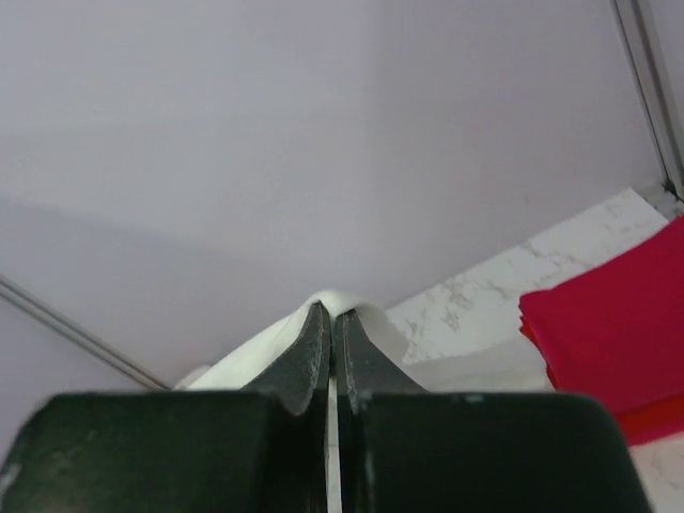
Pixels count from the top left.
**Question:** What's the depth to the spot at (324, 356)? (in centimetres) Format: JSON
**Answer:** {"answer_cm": 9.8}

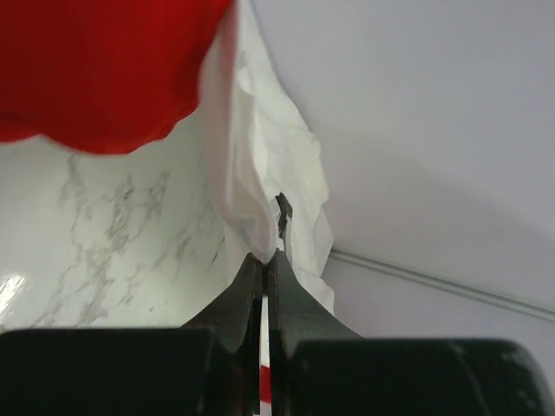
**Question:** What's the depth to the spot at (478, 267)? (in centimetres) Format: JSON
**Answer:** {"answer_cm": 84.5}

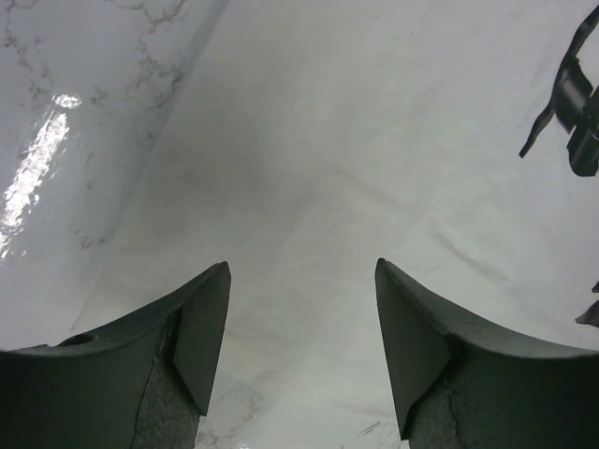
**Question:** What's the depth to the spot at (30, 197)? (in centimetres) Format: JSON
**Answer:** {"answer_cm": 13.9}

